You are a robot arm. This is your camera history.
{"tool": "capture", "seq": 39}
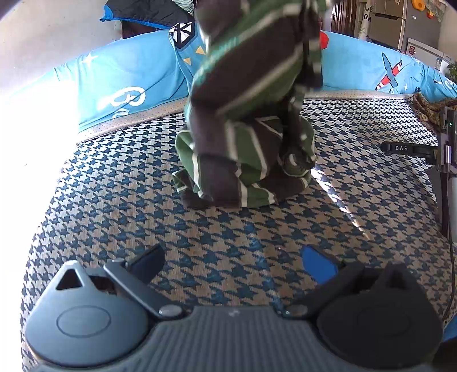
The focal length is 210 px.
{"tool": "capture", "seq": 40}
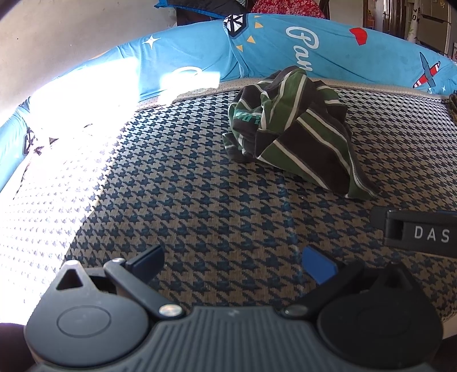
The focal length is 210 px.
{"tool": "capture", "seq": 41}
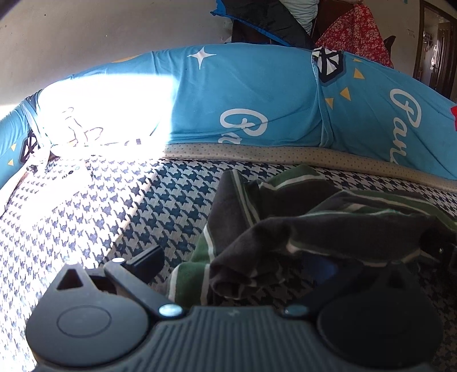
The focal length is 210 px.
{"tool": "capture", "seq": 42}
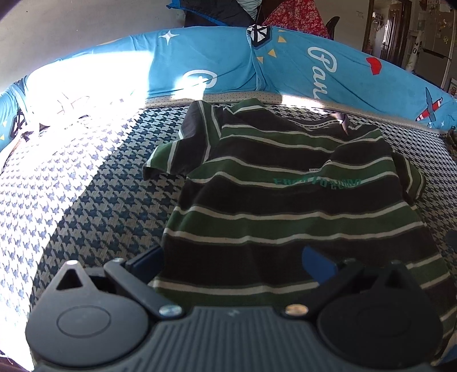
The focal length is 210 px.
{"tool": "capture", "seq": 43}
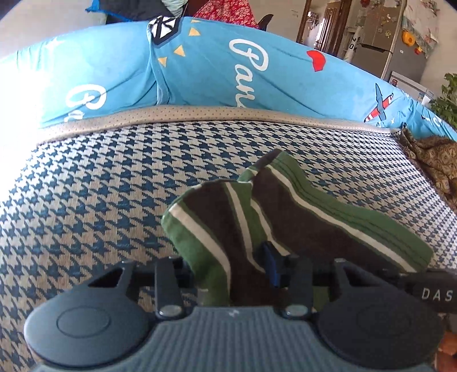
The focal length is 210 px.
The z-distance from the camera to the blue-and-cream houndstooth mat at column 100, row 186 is 201 millimeters.
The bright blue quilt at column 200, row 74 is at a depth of 319 millimeters.
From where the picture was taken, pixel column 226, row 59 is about 321 millimeters away.
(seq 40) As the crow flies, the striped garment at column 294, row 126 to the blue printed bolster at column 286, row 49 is 308 millimeters.
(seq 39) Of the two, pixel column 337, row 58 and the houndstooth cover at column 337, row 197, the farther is pixel column 337, row 58.
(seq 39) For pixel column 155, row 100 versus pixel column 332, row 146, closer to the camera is pixel column 332, row 146.
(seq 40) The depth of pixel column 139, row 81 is 440 millimeters.
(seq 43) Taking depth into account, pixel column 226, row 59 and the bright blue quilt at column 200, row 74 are 55 millimeters apart.
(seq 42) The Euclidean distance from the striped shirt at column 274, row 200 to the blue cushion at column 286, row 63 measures 359 millimeters.
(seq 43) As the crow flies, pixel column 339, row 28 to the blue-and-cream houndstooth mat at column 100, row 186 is 4489 millimeters.
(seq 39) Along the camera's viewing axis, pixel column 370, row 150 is 286 millimeters out.
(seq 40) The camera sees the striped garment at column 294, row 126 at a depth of 254 millimeters.
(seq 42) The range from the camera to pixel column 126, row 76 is 397 millimeters.
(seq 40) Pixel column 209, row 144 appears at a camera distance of 334 millimeters.
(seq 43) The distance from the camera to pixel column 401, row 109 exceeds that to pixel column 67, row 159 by 342 millimeters.
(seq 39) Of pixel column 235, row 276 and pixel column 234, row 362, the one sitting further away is pixel column 235, row 276.
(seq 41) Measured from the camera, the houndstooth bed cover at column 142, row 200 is 277 millimeters away.
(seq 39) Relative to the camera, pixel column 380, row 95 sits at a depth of 436 millimeters.
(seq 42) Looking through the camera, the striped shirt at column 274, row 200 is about 249 millimeters away.
